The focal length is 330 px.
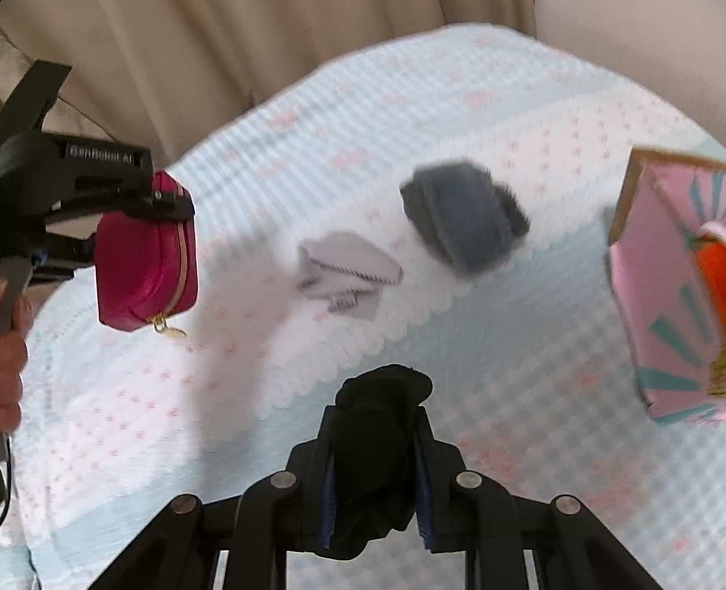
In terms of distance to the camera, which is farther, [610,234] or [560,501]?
[610,234]

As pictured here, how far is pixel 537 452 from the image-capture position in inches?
6.45

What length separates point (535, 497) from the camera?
0.151m

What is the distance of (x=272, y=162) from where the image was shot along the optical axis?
39.3 cm

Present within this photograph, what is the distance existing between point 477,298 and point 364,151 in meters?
0.221

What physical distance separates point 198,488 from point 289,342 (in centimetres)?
14.7

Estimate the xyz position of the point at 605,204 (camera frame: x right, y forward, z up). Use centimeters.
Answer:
(22.5, 24.2, 9.2)

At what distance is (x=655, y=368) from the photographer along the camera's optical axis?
0.151m

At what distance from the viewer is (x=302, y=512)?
64 millimetres

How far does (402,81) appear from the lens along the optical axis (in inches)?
16.21

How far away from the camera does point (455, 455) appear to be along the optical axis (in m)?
0.084

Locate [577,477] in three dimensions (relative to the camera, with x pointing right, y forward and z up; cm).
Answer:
(13.1, 14.7, -10.8)

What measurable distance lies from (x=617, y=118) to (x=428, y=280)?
0.372 meters

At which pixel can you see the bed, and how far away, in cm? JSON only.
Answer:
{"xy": [479, 396], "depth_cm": 19.2}

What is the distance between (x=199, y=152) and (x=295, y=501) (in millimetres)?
498

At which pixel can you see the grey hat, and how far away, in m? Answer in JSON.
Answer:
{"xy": [465, 224], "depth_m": 0.214}

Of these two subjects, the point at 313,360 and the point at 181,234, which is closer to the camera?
the point at 181,234

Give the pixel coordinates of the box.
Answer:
[656,310]

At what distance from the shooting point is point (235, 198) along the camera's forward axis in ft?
1.243

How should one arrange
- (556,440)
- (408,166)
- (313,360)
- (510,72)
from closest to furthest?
(556,440) → (313,360) → (408,166) → (510,72)
